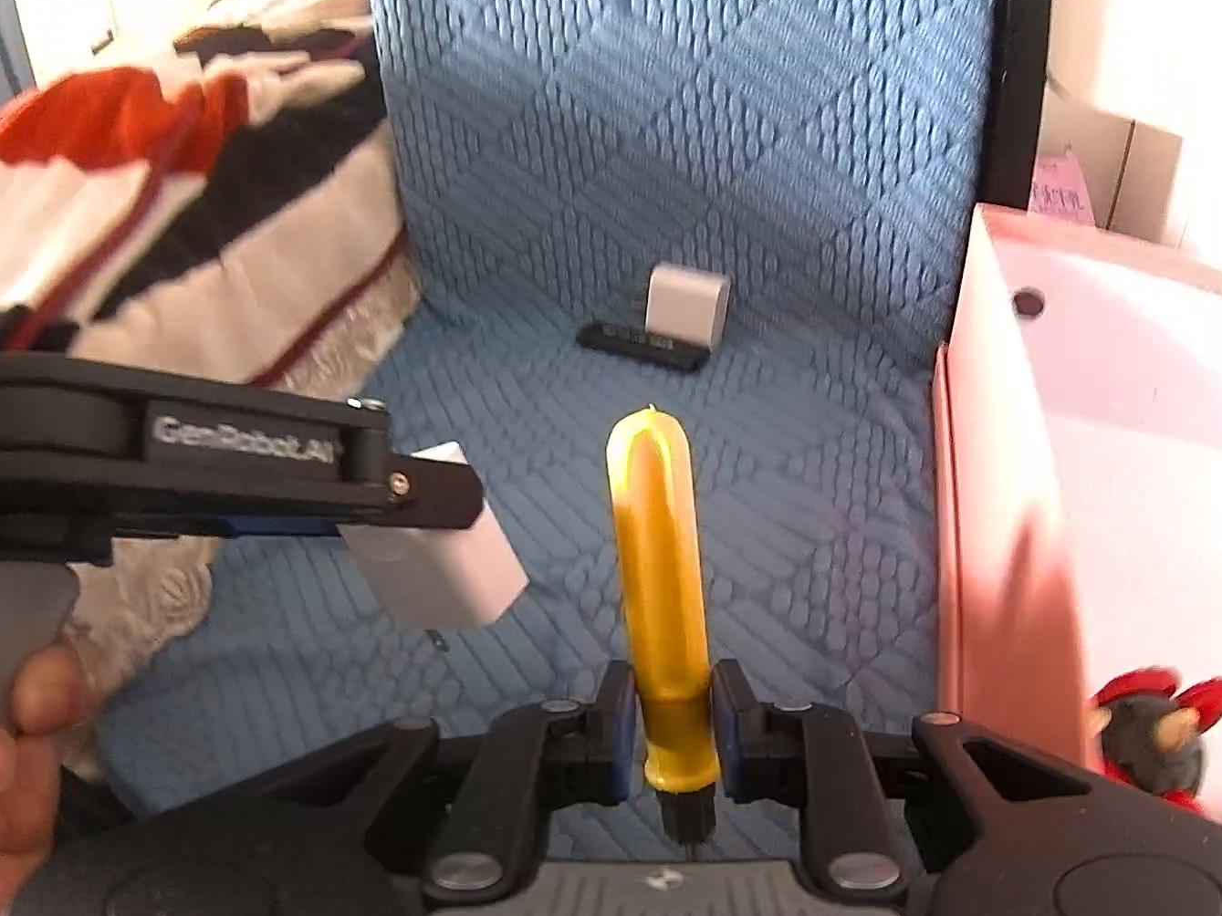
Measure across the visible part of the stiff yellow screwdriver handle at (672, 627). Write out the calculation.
Actual span ≈ 1.4 cm
Edges: (627, 632), (705, 624)
Apparent span = sqrt((705 - 627)^2 + (632 - 624)^2) = 78 px
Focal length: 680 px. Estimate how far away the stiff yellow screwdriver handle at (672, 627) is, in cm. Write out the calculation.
Depth = focal length * actual span / apparent span = 680 * 1.4 / 78 = 12.2 cm
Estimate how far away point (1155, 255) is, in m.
0.251
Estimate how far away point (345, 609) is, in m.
0.278
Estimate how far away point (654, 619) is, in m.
0.118
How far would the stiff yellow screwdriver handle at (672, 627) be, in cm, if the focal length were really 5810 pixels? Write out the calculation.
Depth = focal length * actual span / apparent span = 5810 * 1.4 / 78 = 104.3 cm
